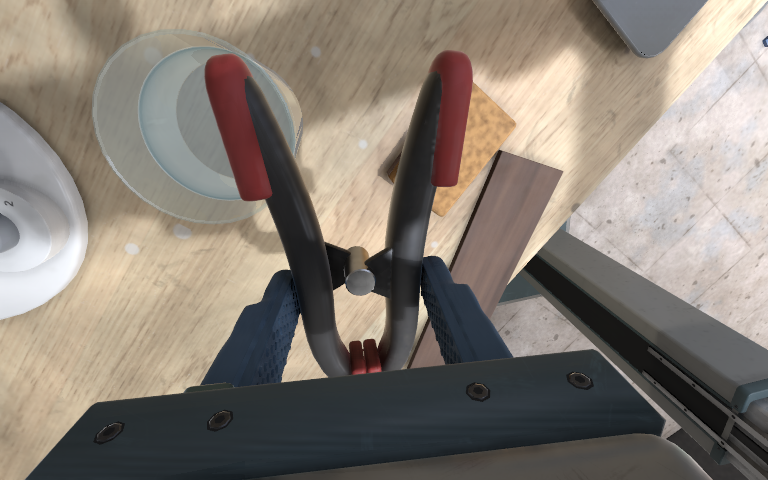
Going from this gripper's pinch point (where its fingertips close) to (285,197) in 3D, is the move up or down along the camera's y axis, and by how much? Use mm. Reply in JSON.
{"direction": "up", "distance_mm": 36}

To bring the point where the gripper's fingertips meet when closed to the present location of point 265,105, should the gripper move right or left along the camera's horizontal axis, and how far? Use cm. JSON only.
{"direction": "left", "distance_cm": 3.0}

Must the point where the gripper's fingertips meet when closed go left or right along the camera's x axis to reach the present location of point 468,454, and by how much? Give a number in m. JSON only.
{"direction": "right", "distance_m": 0.025}

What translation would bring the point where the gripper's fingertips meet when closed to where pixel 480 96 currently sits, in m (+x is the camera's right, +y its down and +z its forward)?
(0.087, -0.132, 0.102)

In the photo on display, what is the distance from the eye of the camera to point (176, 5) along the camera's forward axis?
0.780ft

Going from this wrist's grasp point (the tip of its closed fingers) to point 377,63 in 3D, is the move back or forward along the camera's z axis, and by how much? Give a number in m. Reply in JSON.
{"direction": "forward", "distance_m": 0.109}

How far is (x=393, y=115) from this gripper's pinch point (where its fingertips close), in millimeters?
180

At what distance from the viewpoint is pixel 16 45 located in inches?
9.18

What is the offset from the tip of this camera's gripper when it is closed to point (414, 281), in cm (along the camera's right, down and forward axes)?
(2.5, -0.2, -1.4)

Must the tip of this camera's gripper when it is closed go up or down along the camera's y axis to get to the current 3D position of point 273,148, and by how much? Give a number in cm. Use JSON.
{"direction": "up", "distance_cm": 5.2}

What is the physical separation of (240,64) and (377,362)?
137 millimetres

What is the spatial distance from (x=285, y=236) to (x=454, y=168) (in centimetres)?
7.1

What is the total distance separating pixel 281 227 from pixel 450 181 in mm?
68

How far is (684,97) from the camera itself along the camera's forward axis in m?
1.263

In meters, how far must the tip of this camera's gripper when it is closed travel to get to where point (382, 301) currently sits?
0.207

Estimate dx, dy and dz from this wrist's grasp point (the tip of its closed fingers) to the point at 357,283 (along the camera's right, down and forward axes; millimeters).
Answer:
(0, -2, -20)

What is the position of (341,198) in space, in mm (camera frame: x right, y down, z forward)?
(-39, -38, 311)

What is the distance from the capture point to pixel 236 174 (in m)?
0.119

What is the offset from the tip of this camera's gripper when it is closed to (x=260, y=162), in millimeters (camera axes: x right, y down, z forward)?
(-32, -47, -43)

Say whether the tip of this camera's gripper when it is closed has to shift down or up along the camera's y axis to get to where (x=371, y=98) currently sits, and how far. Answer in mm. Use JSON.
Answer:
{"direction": "up", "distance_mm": 138}
